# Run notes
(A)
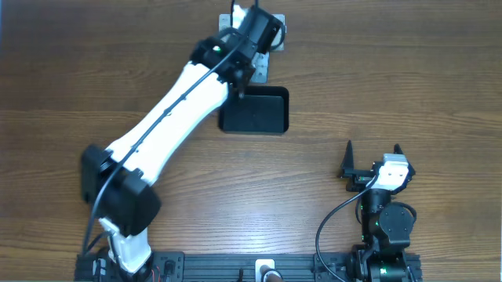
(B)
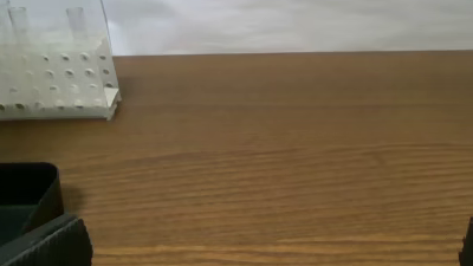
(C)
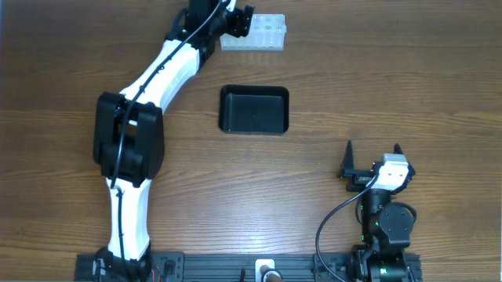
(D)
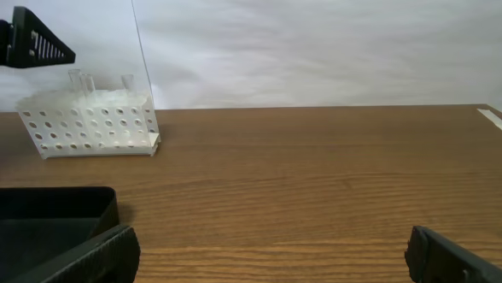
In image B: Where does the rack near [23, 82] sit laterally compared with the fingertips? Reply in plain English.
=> Just about 29 centimeters left.
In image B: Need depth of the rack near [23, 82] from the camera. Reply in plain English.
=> Close to 44 centimeters.
